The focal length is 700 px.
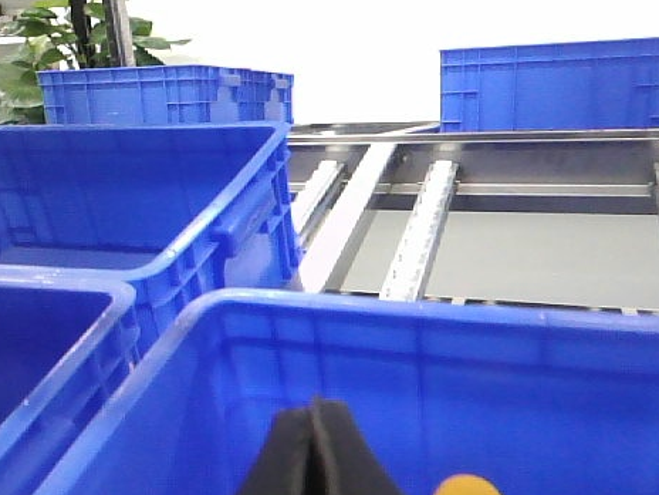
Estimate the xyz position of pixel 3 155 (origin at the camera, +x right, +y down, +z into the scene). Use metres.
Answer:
(-0.398, -0.112, 0.846)

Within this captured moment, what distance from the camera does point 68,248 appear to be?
879 mm

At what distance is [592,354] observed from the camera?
15.23 inches

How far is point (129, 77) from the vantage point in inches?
62.30

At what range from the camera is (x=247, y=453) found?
1.622 ft

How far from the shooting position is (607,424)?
1.336 feet

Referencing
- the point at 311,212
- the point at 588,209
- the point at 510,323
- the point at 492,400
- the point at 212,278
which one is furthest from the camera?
the point at 588,209

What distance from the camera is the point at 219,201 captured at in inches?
23.05

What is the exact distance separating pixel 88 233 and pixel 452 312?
1.946 ft

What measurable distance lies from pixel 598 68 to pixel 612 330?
1116 mm

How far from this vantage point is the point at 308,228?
3.004 feet

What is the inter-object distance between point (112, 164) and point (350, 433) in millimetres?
761

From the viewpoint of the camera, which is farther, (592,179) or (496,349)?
(592,179)

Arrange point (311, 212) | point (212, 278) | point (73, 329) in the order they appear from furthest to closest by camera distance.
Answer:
point (311, 212)
point (212, 278)
point (73, 329)

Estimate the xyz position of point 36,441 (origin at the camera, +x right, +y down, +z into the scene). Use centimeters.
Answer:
(-15.6, 10.3, 36.5)

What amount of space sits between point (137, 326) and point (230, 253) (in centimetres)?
13.4

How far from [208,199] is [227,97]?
97.0 centimetres

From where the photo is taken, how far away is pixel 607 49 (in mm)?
1353

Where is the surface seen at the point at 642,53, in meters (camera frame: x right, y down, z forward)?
(0.577, -0.357, 1.342)

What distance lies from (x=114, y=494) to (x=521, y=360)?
0.760 ft

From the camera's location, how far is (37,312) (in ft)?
1.602

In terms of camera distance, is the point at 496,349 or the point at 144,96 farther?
the point at 144,96

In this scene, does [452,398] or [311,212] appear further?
[311,212]
